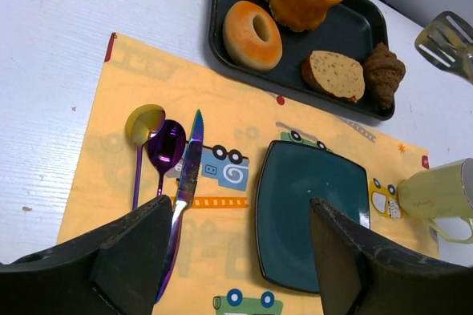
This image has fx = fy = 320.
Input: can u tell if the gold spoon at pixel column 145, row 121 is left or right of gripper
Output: Left
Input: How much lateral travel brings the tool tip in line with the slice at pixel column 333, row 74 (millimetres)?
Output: Right: 129 millimetres
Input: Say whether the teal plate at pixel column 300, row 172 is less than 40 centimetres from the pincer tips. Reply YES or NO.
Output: YES
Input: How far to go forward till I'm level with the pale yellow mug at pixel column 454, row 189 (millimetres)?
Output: 167 millimetres
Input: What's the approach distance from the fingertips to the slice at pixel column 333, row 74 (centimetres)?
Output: 33.0 centimetres
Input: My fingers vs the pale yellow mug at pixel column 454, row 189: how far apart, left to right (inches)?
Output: Right: 11.1 inches
